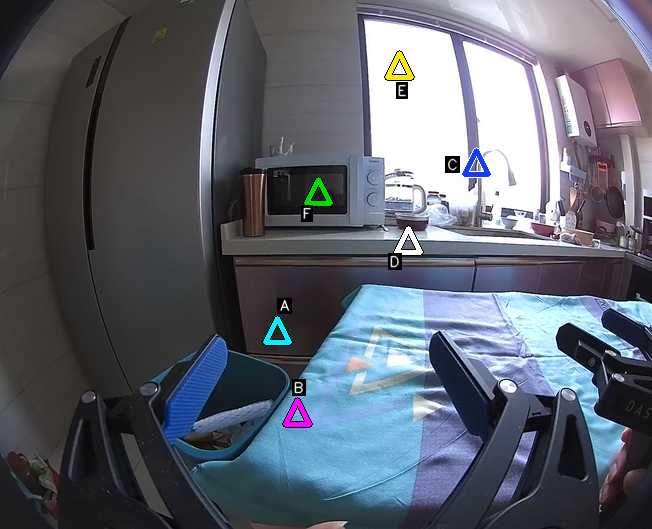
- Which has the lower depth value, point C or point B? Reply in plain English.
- That would be point B.
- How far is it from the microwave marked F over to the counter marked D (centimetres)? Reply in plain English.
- About 34 cm, straight-line.
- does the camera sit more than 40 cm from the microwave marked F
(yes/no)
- Yes
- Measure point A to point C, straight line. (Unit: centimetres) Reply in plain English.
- Somewhere around 141 cm.
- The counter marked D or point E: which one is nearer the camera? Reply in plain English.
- That would be the counter marked D.
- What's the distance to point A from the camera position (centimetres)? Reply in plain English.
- Maybe 73 cm.
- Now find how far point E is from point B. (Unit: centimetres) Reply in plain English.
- Roughly 167 cm.
